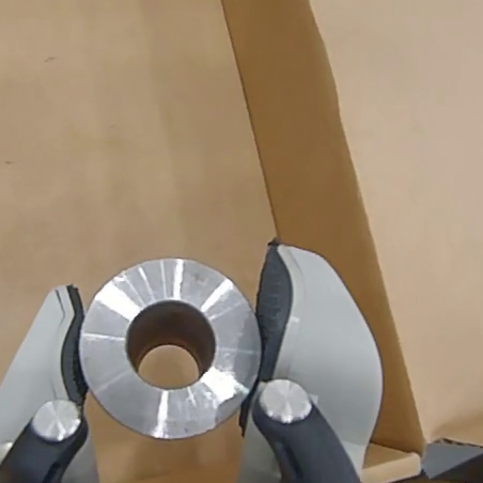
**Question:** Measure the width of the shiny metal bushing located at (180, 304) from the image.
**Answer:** roughly 3.9 cm

